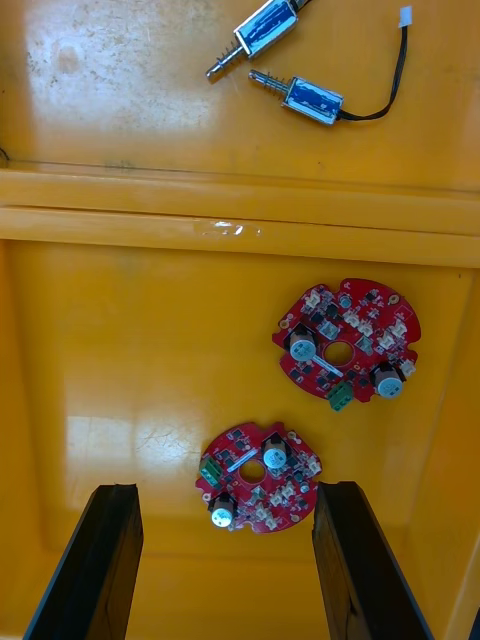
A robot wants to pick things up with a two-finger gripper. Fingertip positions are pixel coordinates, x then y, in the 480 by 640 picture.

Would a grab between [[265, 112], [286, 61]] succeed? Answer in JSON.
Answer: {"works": true}

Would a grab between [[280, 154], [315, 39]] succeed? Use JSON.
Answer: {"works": true}

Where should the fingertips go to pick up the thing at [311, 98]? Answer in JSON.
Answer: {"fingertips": [[279, 129], [306, 60]]}

